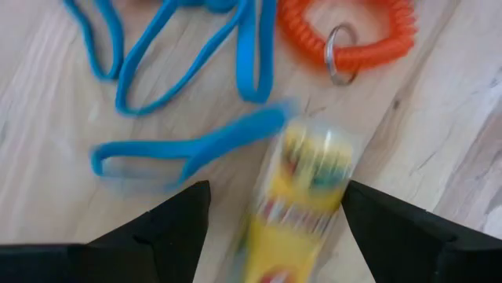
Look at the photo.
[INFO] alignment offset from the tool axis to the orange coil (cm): right 3.2 / up 5.3
